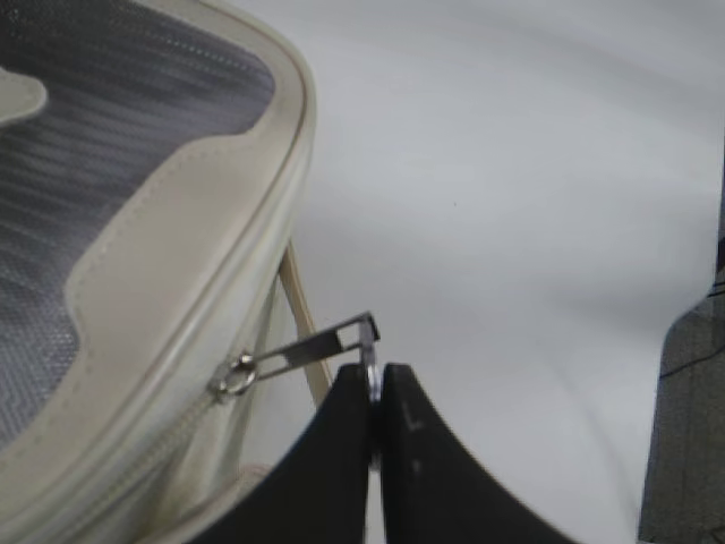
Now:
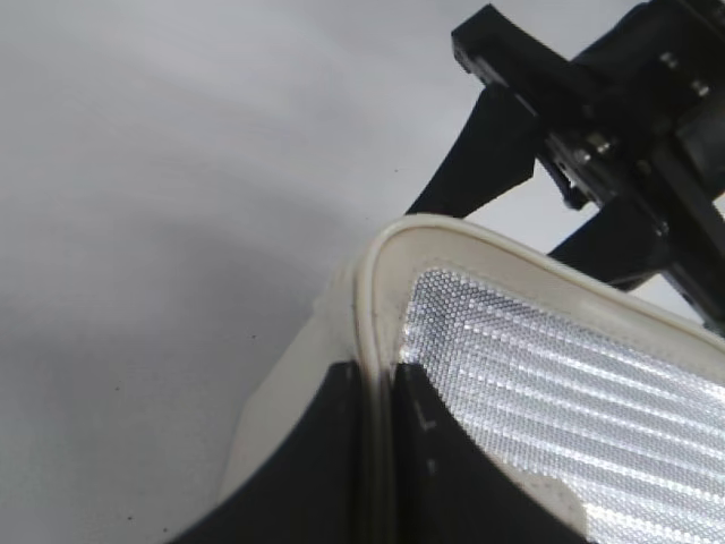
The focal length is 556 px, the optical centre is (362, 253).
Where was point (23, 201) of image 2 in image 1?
out of view
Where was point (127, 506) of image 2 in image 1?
out of view
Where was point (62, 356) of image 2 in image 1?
out of view
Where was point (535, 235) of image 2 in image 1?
[365, 135]
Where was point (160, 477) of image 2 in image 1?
out of view
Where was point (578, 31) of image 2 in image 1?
out of view
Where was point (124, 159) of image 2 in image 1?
out of view
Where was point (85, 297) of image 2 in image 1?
out of view
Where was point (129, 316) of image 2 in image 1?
out of view
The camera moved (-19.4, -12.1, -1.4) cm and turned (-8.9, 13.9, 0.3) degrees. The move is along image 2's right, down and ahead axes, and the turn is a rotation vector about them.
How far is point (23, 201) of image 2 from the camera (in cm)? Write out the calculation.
Match in image 1: out of view, so can't triangulate
Depth ~ 25.8 cm
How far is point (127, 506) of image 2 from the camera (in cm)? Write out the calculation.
Match in image 1: out of view, so can't triangulate
Depth ~ 22.2 cm
